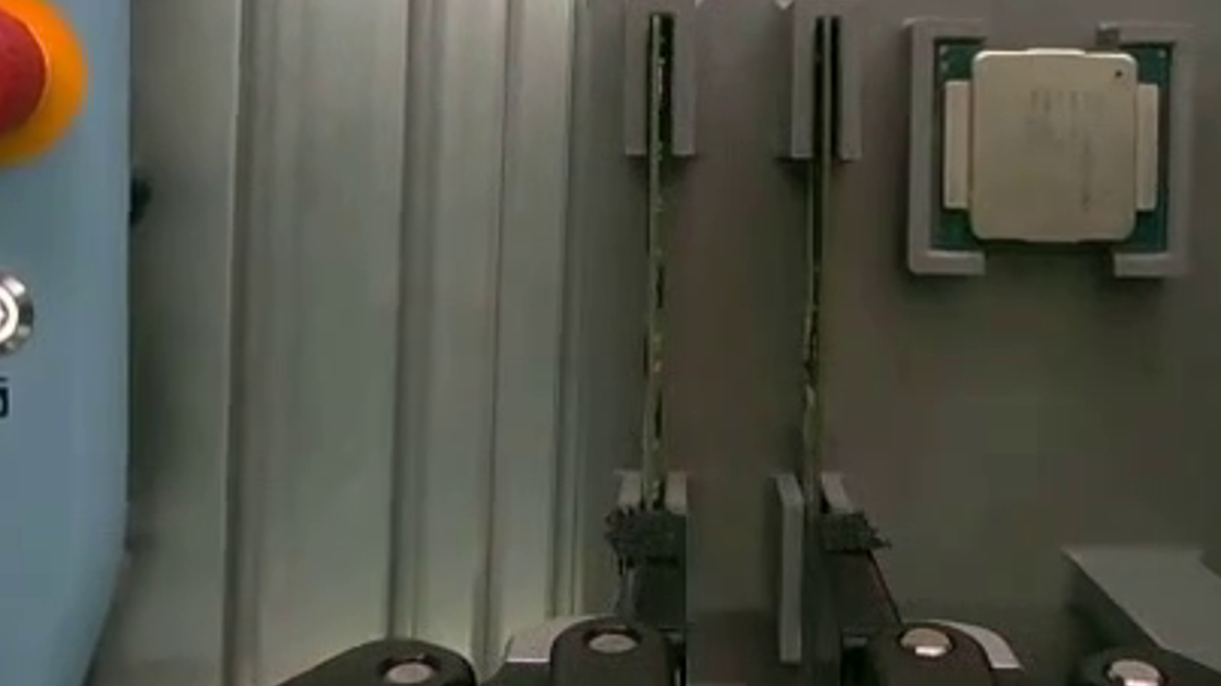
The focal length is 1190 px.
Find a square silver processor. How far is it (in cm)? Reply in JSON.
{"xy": [1050, 155], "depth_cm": 26.8}
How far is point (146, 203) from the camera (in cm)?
27.6
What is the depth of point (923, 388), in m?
0.282
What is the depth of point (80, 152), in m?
0.245
